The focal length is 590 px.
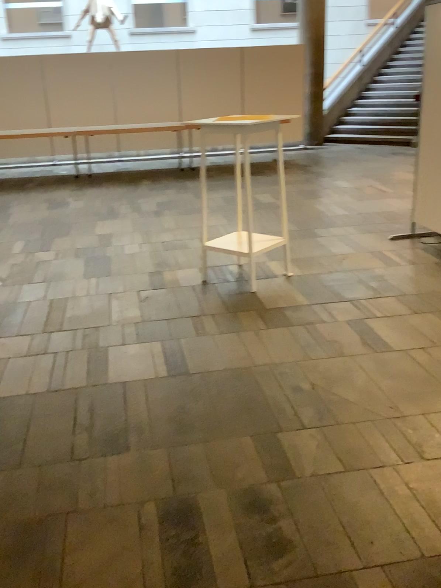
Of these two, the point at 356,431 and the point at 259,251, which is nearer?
the point at 356,431

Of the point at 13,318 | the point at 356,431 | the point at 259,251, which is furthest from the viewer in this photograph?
the point at 259,251

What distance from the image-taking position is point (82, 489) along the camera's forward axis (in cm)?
228

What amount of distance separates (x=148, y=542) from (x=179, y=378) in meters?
1.11

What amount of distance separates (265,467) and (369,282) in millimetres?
2247

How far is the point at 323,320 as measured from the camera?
3.68 m

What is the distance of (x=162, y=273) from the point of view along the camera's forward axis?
15.3 ft

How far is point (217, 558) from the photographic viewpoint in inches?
76.4

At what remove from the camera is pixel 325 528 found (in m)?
2.05

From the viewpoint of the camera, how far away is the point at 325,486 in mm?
2243

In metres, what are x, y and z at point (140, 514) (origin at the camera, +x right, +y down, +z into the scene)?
(-0.29, 0.79, 2.14)

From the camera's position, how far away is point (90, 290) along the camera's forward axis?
14.3ft

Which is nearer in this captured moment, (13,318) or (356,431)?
(356,431)

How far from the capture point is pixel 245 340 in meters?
3.45

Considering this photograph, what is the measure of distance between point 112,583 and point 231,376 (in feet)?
4.40

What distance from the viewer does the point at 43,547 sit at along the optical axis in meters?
2.01

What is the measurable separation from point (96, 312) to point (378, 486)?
232cm

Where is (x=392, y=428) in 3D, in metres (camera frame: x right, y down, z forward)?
(0.74, 0.58, 2.57)

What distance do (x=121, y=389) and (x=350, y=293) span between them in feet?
6.10

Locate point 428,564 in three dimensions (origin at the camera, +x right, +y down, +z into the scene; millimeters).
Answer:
(649, 844, 1897)

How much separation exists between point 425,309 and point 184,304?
157 cm

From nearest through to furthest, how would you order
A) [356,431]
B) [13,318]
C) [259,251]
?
[356,431]
[13,318]
[259,251]
